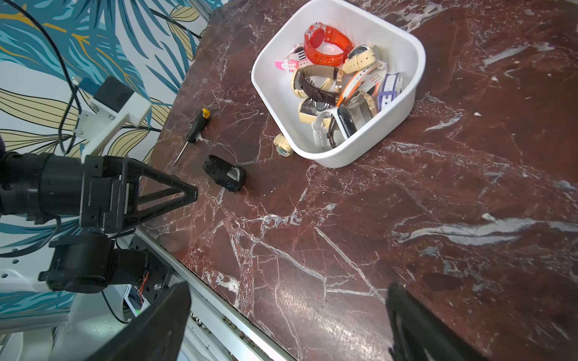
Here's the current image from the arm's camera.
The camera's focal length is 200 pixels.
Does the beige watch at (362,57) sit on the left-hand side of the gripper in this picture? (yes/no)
no

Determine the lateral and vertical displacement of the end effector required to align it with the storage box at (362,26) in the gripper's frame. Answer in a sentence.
The move is 10.0 cm right and 13.4 cm up.

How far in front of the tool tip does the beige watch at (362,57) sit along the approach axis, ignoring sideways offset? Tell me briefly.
Estimated 20.9 cm.

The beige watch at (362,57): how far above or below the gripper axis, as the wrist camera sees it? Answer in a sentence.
Moving 9.9 cm up aligns it.

